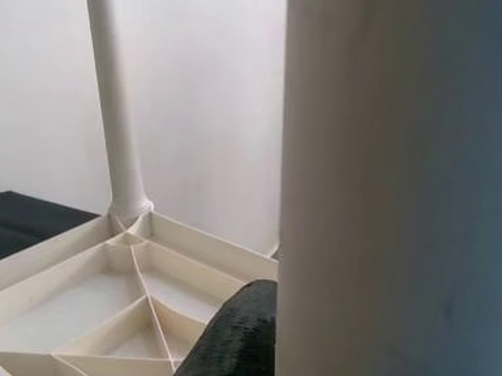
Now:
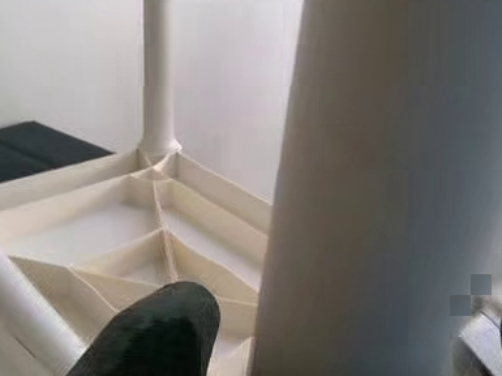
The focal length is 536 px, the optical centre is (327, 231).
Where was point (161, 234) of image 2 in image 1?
[145, 301]
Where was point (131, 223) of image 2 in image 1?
[112, 294]
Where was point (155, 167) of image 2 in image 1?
[130, 231]
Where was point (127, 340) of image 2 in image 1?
on the gripper
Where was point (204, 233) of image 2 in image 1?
[188, 293]
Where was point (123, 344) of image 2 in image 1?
on the gripper
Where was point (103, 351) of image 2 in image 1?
on the gripper
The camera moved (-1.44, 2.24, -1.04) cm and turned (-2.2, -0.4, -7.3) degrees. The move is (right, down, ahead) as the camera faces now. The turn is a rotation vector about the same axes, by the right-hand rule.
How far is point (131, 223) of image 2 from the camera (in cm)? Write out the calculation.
Same point in image 1: (112, 294)
Lens distortion: small
Corrected for the turn = (112, 294) rotated by (2.2, 0.4, 7.3) degrees = (112, 246)
Shift in y = 246 - 223 = 23 px
Pixels from centre = 246 - 231 = 15 px
Depth = (focal length × move down - pixels from centre × move ahead) / shift = (536 × 2.24 - 15 × (-1.04)) / 23 = (1200.64 - (-15.6)) / 23 = 1216.24 / 23 = 52.9 cm
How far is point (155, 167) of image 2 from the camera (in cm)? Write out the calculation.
Same point in image 1: (130, 231)
Lens distortion: small
Corrected for the turn = (130, 231) rotated by (2.2, 0.4, 7.3) degrees = (137, 186)
Shift in y = 186 - 167 = 19 px
Pixels from centre = 186 - 231 = -45 px
Depth = (focal length × move down - pixels from centre × move ahead) / shift = (536 × 2.24 - (-45) × (-1.04)) / 19 = (1200.64 - 46.8) / 19 = 1153.84 / 19 = 60.7 cm
